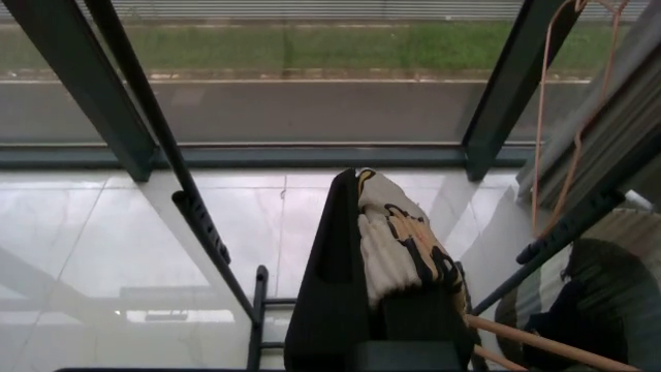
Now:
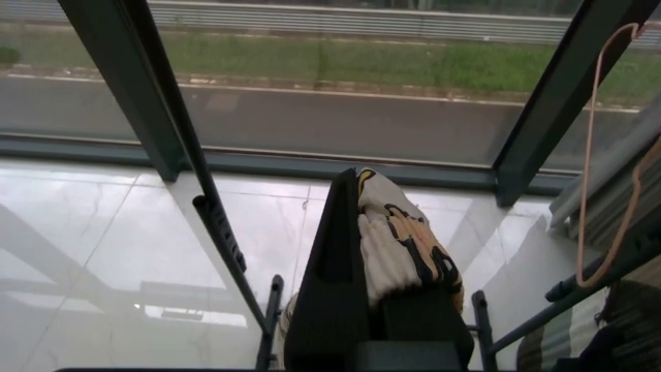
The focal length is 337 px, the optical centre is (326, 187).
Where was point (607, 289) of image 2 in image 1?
[570, 247]
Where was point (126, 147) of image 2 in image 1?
[91, 149]
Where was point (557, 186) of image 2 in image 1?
[521, 157]
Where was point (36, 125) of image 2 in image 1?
out of view
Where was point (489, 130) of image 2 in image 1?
[455, 108]
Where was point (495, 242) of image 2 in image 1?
[468, 215]
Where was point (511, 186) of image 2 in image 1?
[480, 160]
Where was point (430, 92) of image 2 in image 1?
[397, 74]
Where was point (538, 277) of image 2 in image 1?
[510, 244]
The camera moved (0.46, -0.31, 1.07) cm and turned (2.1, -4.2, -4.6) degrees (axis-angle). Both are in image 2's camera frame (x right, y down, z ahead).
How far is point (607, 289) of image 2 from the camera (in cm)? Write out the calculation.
Match in image 1: (570, 247)
Lens distortion: small
Corrected for the turn = (570, 247) rotated by (-2.1, 4.2, 4.6) degrees = (606, 286)
Parallax in y = 286 − 289 = -3 px, too small to triangulate
Depth ≈ 70.5 cm
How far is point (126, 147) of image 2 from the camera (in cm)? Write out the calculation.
Match in image 1: (91, 149)
Lens distortion: small
Corrected for the turn = (91, 149) rotated by (-2.1, 4.2, 4.6) degrees = (130, 146)
Parallax in x = 130 − 126 = 4 px, too small to triangulate
Depth ≈ 160.8 cm
